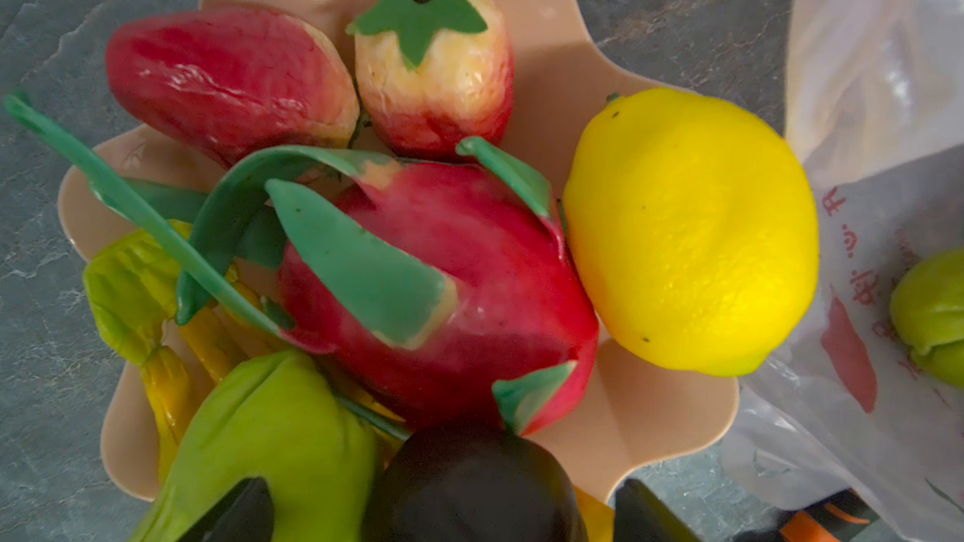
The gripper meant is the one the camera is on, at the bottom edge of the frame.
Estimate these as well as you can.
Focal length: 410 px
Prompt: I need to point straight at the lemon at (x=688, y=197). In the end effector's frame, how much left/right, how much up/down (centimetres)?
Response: Right 6.7 cm, up 5.6 cm

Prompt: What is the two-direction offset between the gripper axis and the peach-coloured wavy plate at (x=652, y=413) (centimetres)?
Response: Right 9.1 cm, down 3.8 cm

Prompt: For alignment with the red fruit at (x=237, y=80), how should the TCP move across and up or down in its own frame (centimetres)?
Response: Left 5.7 cm, up 8.1 cm

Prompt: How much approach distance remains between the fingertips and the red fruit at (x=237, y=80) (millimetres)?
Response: 70 mm

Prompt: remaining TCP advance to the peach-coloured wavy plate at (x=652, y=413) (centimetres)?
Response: 6.6 cm

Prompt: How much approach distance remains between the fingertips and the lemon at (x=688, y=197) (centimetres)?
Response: 4.2 cm

